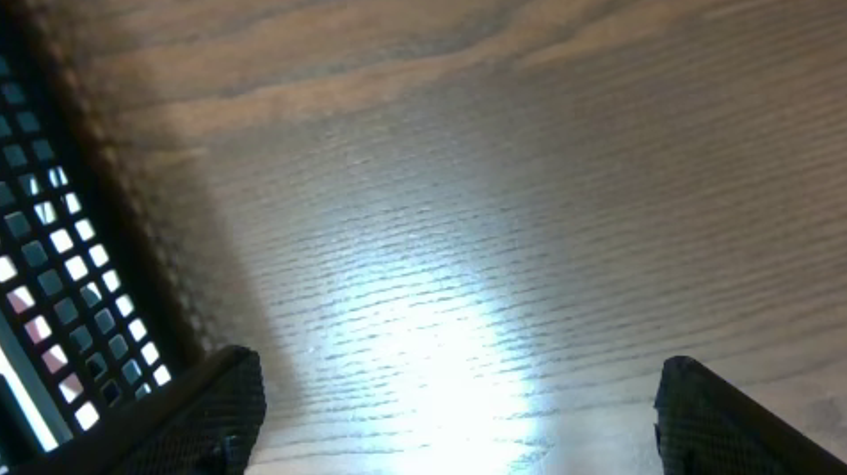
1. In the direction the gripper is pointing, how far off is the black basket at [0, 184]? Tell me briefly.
Close to 0.119 m.
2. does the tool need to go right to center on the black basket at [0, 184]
Nope
